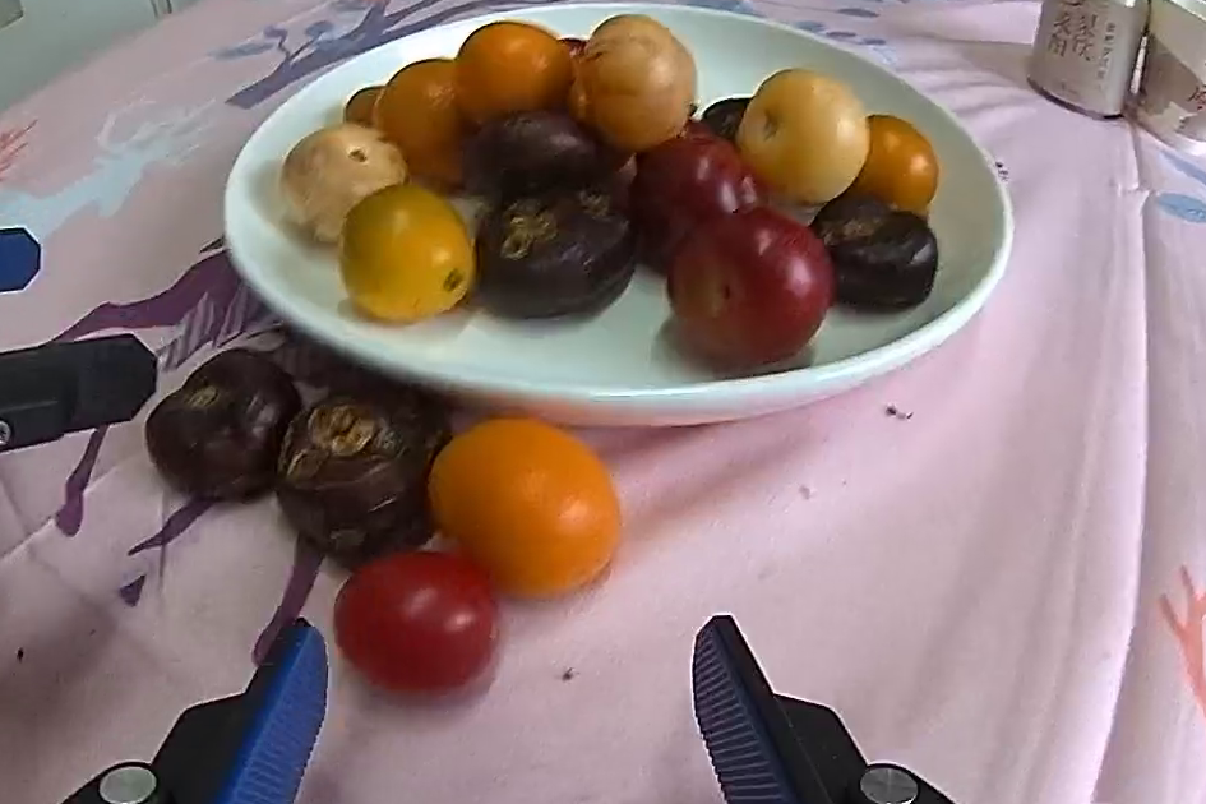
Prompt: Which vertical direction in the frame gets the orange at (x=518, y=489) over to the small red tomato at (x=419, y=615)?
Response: Down.

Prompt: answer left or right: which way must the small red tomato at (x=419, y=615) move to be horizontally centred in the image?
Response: Right.

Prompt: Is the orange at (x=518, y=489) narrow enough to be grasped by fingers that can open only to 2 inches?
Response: Yes.

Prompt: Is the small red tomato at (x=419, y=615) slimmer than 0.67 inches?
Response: No.

